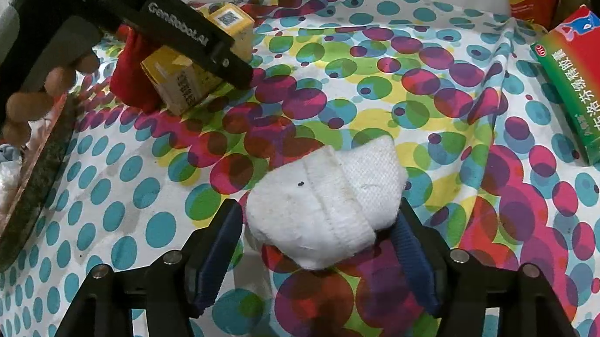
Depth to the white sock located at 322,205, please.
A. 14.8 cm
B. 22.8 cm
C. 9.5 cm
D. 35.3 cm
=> C
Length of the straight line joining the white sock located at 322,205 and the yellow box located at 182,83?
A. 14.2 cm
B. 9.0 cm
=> A
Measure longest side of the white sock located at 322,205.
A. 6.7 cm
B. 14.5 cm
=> A
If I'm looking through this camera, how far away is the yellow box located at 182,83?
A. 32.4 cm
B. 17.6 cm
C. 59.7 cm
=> B
